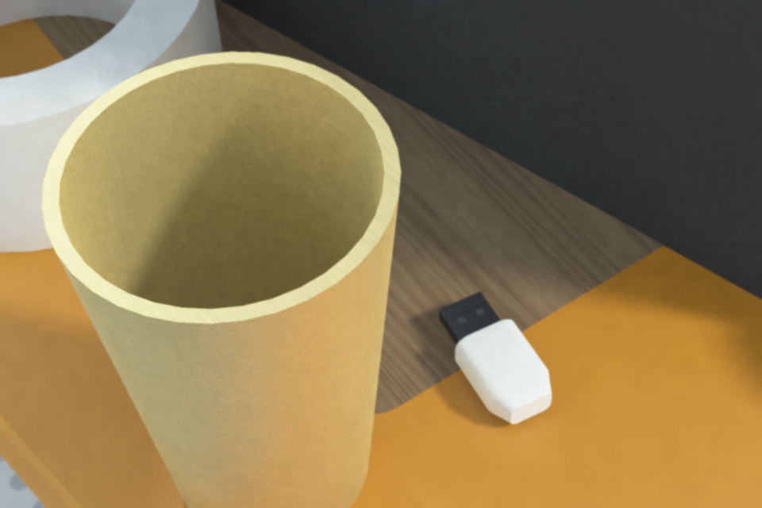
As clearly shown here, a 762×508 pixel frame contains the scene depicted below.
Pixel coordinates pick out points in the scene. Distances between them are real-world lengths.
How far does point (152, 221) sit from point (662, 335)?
136 mm

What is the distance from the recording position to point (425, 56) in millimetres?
398

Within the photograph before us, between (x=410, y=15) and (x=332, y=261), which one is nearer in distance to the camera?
(x=332, y=261)

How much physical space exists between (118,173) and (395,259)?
110 millimetres

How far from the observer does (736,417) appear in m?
0.35

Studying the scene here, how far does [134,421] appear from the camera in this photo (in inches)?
14.01

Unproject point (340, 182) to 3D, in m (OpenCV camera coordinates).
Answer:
(-0.008, -0.015, 0.297)

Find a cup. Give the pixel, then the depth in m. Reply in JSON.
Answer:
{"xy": [235, 229], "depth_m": 0.319}

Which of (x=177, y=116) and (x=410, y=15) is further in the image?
(x=410, y=15)

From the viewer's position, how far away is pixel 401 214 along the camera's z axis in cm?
39.3

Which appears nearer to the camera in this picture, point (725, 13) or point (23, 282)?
point (725, 13)

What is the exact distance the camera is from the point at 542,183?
0.40 metres

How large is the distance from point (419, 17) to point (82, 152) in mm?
136

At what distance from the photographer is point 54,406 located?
360 mm

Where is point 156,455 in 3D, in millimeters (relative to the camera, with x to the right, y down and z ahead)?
(-54, 48, 350)

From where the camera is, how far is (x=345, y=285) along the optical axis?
0.26 m

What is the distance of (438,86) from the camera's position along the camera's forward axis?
0.40 meters

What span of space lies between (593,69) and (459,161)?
0.06 metres
